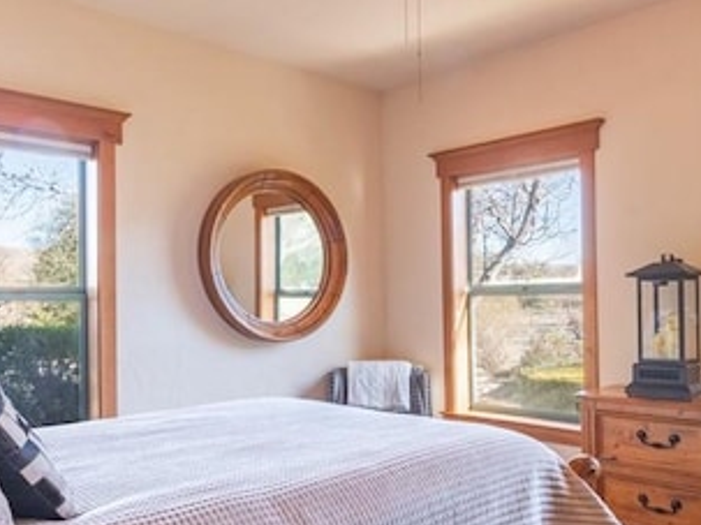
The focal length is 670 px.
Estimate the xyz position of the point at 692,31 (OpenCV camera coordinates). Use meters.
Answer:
(1.56, -1.04, 2.99)

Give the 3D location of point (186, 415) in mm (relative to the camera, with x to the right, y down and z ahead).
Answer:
(-572, 545, 2364)

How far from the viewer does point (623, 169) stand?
10.5ft

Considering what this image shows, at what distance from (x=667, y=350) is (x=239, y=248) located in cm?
221

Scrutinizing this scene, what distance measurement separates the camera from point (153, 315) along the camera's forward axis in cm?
334

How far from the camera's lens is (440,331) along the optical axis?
4.01 m

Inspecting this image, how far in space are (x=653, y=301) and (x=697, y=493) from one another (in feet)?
2.95

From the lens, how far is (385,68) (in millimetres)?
3983

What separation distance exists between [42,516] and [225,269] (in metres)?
2.41

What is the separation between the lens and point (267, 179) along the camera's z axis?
12.3ft

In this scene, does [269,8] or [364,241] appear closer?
[269,8]

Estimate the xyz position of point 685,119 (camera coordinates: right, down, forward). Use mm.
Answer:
(1544, -651, 3005)

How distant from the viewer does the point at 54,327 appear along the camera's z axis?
3.13 meters

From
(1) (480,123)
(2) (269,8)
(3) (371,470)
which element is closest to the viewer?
(3) (371,470)

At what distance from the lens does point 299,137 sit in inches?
157

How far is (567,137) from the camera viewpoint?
341cm

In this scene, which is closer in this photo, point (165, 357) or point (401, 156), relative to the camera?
point (165, 357)

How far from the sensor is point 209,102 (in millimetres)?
3618

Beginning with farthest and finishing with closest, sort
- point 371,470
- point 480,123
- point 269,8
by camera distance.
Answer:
point 480,123
point 269,8
point 371,470

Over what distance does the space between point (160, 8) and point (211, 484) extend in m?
2.48

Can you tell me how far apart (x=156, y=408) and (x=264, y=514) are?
2.17 meters

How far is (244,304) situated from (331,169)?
1.03 m
